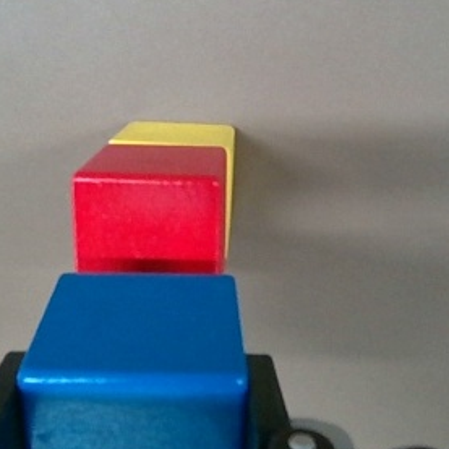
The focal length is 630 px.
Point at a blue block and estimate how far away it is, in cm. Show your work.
Location: (135, 373)
Endpoints: (25, 409), (243, 409)
Span in the image = 243 - 25 = 218 px
Real span ≈ 4.8 cm
Distance from the camera = focal length * real span / span in the image = 630 * 4.8 / 218 = 13.9 cm
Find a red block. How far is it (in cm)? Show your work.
Location: (149, 203)
Endpoints: (73, 207), (224, 209)
Span in the image = sqrt((224 - 73)^2 + (209 - 207)^2) = 151 px
Real span ≈ 4.9 cm
Distance from the camera = focal length * real span / span in the image = 630 * 4.9 / 151 = 20.4 cm
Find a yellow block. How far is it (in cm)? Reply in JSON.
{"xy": [138, 133], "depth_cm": 26.7}
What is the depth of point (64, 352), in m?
0.14
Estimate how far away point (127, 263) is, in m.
0.21
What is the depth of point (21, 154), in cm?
30.7
